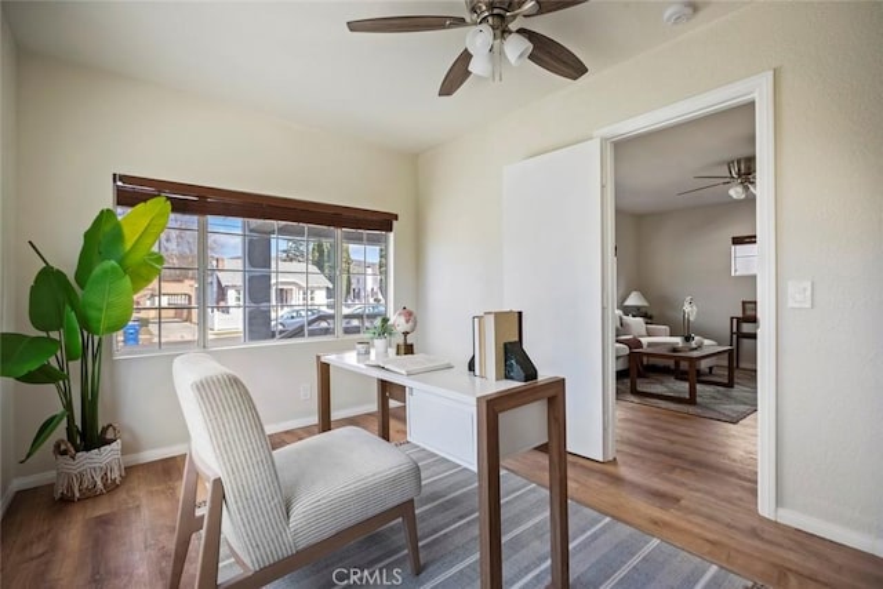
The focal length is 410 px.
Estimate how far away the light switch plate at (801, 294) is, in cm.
187.2
